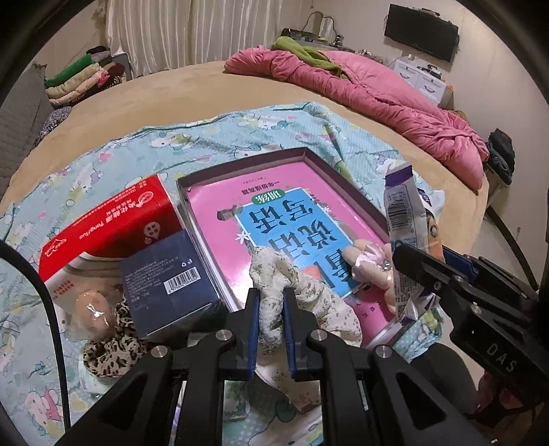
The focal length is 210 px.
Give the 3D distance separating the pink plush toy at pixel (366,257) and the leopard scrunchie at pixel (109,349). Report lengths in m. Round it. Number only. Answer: 0.27
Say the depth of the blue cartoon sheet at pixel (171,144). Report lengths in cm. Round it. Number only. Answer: 38
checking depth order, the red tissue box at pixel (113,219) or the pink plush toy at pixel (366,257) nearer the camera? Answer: red tissue box
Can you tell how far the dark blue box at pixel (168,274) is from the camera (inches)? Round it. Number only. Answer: 6
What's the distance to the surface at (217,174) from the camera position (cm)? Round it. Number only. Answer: 29
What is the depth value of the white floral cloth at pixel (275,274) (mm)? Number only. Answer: 123
